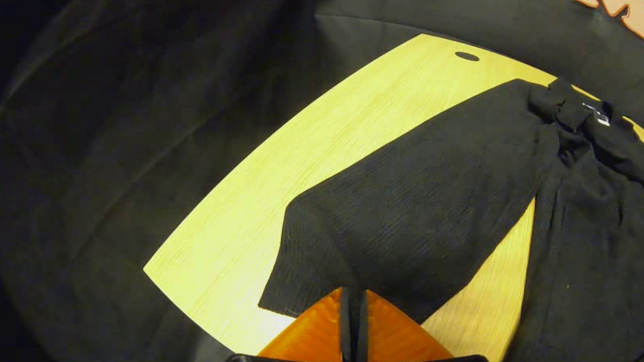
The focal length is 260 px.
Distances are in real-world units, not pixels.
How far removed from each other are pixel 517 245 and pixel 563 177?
0.317 ft

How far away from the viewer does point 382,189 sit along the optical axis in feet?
0.549

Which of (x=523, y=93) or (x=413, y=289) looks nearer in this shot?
(x=413, y=289)

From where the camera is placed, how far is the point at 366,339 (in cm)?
7.8

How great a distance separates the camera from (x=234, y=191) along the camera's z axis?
18.8 centimetres

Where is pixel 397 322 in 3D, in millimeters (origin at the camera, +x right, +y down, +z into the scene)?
(30, 69, 89)

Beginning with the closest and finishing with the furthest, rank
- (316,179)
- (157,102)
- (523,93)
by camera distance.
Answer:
(316,179), (523,93), (157,102)

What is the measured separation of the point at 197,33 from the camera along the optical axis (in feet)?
1.299

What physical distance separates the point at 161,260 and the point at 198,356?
2.511 feet

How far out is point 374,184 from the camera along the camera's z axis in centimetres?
17.1

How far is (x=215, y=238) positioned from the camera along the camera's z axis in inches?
6.34

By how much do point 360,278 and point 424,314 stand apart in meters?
0.043

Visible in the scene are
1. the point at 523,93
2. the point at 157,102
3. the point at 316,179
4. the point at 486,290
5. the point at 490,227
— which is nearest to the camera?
the point at 486,290

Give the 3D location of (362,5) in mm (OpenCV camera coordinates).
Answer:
(105, -668, 638)

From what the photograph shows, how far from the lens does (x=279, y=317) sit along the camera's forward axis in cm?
12.1

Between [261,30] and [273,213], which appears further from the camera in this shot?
[261,30]

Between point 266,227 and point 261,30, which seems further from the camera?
point 261,30

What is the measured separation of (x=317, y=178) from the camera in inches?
7.43

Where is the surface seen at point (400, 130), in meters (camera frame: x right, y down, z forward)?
(0.071, -0.054, 0.221)

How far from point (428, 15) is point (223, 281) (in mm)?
872

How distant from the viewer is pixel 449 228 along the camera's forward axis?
0.139 metres

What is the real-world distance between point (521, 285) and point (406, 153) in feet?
0.458

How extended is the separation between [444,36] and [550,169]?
0.685 m
